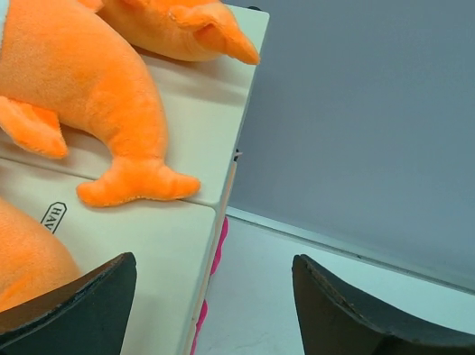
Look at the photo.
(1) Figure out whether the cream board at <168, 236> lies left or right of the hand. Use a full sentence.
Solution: Compared with the jaws, the cream board at <168, 236> is off to the left.
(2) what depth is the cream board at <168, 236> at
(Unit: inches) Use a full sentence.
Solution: The picture puts the cream board at <168, 236> at a depth of 7.6 inches.
